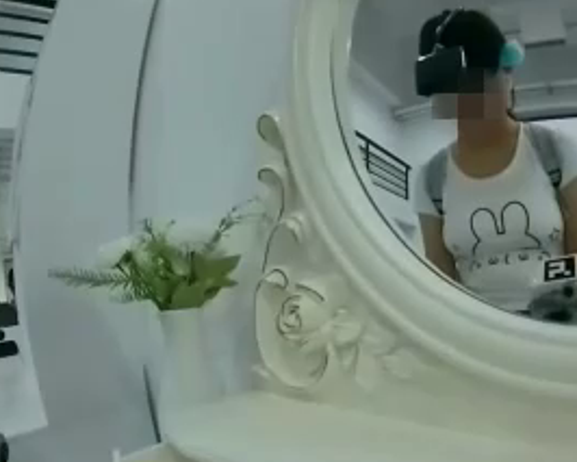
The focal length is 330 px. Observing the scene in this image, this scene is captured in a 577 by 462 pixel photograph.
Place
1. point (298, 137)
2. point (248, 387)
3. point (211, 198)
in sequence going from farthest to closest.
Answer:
point (211, 198), point (248, 387), point (298, 137)

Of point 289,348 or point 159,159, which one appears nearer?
point 289,348

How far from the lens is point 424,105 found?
310 mm

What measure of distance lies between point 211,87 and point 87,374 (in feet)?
2.055

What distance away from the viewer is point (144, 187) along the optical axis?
784mm

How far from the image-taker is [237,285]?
455 millimetres

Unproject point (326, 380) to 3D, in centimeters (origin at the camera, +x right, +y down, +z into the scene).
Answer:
(3.4, 14.9, 30.9)

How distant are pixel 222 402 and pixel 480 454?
0.985 feet

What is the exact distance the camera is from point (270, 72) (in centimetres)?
47.1

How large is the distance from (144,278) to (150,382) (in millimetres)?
494

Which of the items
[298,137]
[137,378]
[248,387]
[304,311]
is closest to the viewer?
[304,311]

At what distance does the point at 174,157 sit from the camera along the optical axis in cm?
67.1

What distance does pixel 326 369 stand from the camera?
308 mm

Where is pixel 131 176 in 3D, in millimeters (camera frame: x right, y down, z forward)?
(-383, -145, 853)

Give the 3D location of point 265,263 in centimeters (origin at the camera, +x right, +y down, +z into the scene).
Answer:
(-2.7, 3.7, 39.3)

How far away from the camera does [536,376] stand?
0.161 metres

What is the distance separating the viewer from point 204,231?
433mm

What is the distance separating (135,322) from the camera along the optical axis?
789mm

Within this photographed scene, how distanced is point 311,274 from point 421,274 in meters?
0.126

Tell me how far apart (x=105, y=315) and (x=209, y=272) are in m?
0.469

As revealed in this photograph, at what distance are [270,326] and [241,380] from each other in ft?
0.371

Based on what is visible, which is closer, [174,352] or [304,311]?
[304,311]

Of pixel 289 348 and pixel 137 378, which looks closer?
pixel 289 348
